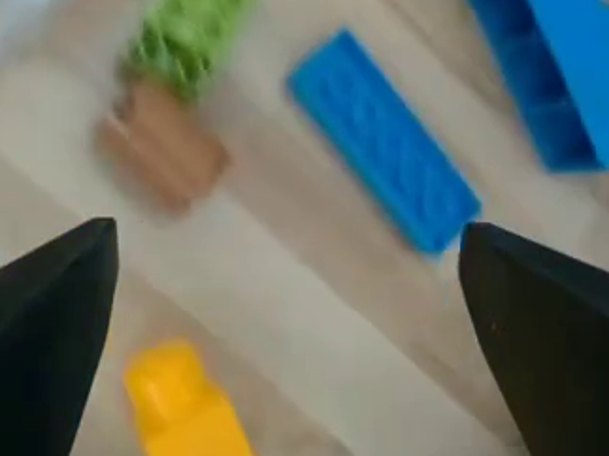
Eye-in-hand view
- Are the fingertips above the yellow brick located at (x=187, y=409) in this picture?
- Yes.
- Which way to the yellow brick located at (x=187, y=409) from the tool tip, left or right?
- Left.
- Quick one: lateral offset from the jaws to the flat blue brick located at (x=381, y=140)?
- Right: 5.0 centimeters.
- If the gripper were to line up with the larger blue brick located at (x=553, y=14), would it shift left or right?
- Right.
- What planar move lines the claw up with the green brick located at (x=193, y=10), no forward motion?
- Left: 2.6 centimeters, up: 2.1 centimeters.
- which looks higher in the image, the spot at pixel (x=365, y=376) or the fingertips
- The fingertips.
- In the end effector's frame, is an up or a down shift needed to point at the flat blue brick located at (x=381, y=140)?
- Down.
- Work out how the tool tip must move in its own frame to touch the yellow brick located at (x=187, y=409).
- Left: 2.6 centimeters, down: 9.9 centimeters, forward: 6.2 centimeters.
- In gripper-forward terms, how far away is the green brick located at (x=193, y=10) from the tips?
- About 13.0 centimeters.
